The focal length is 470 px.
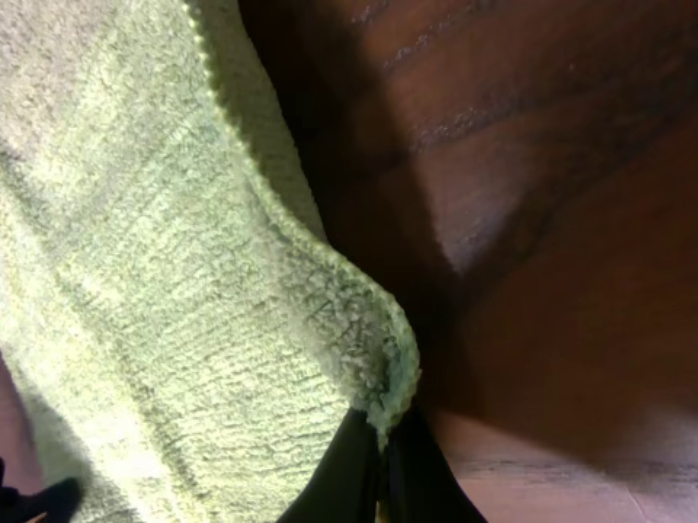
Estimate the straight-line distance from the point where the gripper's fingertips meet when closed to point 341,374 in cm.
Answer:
1.4

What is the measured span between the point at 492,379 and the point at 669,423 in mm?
29

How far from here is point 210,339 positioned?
0.13 meters

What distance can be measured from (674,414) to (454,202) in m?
0.05

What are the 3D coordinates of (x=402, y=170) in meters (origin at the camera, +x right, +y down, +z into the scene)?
(0.009, -0.016, 0.083)

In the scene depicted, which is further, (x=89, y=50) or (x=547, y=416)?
(x=89, y=50)

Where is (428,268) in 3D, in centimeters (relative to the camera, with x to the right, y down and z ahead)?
(1.5, 0.1, 8.7)

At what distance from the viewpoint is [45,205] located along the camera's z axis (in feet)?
0.53

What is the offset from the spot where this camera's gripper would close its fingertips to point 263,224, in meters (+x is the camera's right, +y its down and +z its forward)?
(-0.023, -0.042, 0.002)

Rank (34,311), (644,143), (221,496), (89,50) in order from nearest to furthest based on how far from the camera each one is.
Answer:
(644,143) → (89,50) → (221,496) → (34,311)

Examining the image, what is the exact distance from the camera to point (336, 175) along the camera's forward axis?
0.09m

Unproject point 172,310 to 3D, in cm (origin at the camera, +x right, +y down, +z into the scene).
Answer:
(-5.0, 1.4, 13.7)

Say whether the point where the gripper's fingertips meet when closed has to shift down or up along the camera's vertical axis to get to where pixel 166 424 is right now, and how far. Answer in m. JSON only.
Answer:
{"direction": "down", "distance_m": 0.022}

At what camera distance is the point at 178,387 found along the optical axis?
5.96 inches

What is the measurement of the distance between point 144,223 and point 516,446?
0.344 feet

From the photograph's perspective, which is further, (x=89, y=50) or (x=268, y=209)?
(x=89, y=50)

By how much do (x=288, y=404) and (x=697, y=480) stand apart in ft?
0.28

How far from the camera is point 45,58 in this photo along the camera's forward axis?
129 mm

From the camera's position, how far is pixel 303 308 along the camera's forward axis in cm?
9.7

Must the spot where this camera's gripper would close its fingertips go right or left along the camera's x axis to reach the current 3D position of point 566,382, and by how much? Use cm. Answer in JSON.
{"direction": "right", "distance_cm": 3.1}

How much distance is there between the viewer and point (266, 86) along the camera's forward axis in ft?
0.30

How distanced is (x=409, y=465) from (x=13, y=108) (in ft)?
0.52

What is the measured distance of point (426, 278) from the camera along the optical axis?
8.8 cm

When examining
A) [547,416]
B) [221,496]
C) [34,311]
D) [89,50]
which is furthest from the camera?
[34,311]

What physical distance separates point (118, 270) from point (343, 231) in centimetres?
8.6

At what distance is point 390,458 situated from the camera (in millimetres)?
72
